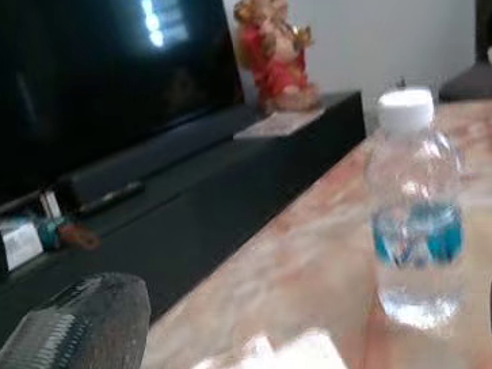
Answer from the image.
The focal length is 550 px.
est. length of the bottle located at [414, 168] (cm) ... 14.7
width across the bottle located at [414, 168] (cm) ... 5.0
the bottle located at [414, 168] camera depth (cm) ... 31.6
